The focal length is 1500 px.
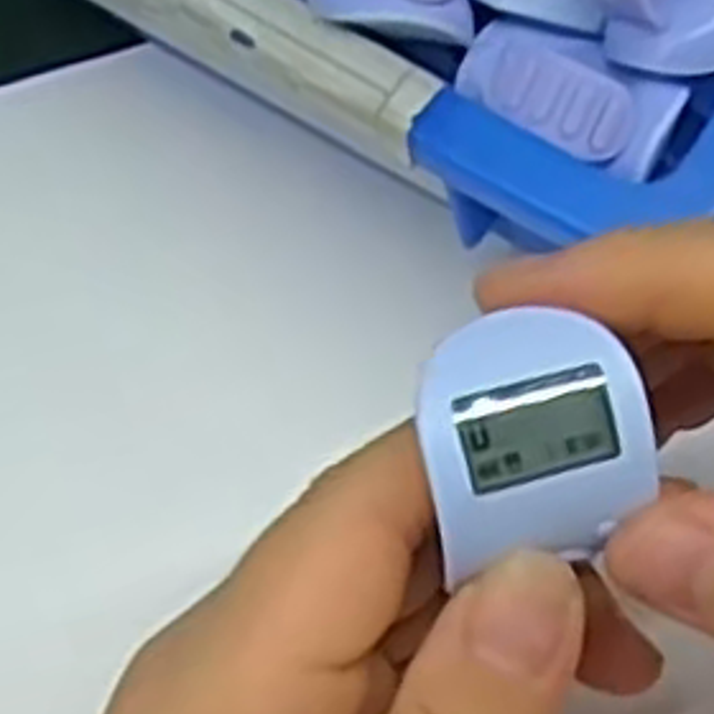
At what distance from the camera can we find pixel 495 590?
19.7 centimetres

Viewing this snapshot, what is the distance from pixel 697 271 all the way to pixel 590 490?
3.3 centimetres

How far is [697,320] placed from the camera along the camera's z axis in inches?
7.78

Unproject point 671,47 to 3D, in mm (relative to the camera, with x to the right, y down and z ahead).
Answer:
(55, -54, 261)

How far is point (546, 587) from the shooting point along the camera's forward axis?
19.6 cm

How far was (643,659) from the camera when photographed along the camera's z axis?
0.753ft

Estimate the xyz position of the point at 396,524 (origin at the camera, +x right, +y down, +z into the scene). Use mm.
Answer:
(5, 23, 203)

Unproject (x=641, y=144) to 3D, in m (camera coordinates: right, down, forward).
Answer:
(0.050, -0.037, 0.261)

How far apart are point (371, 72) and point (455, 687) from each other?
0.382 ft

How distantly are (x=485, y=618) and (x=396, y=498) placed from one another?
20 millimetres

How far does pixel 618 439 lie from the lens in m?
0.196

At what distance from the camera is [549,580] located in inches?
7.73

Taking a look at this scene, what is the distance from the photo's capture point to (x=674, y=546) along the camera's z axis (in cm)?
19.6

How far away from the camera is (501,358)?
7.74 inches

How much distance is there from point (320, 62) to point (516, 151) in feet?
0.125

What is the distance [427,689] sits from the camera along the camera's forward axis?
0.197 metres
